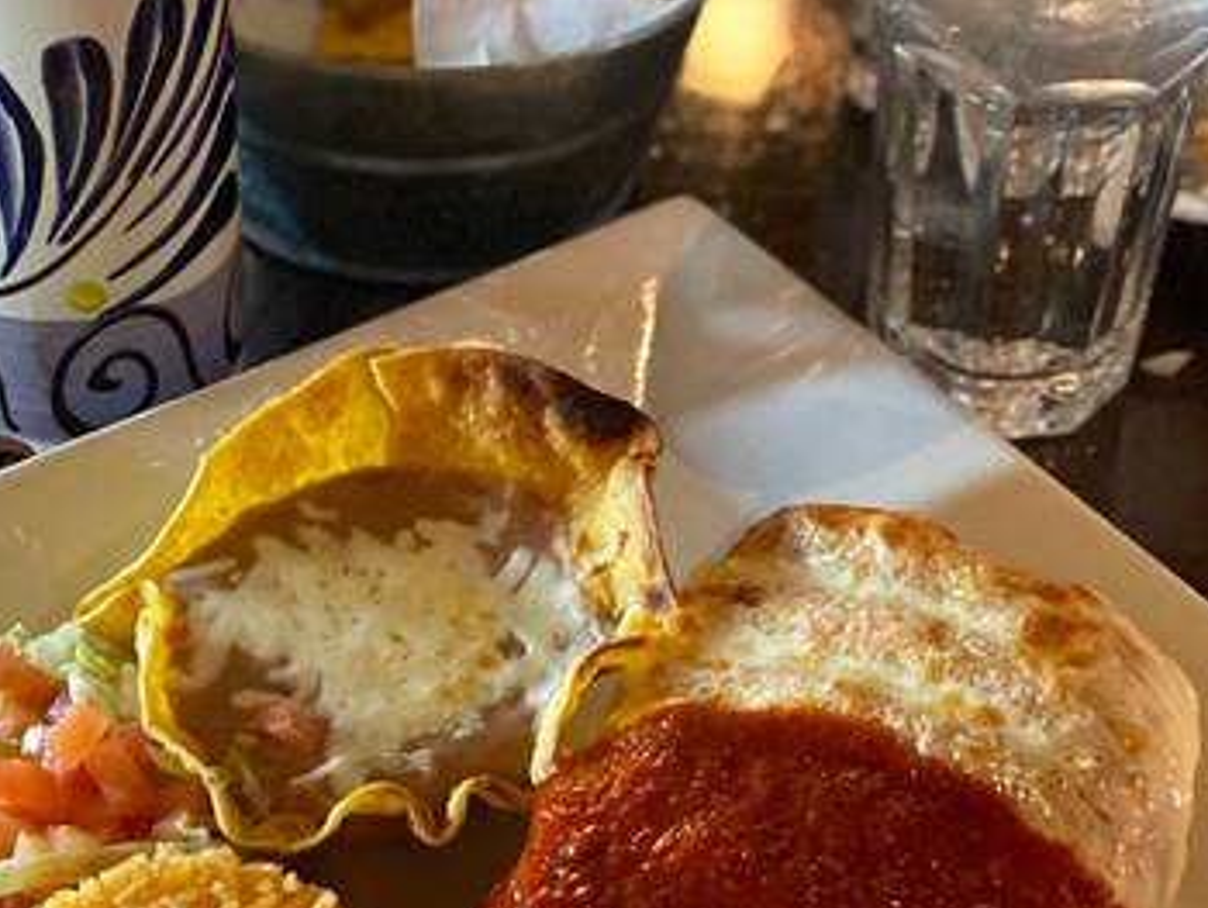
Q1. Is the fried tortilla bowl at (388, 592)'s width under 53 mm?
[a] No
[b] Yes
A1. a

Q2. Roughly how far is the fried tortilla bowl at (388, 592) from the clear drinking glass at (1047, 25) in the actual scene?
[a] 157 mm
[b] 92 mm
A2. a

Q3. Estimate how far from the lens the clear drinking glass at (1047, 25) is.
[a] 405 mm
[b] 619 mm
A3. b

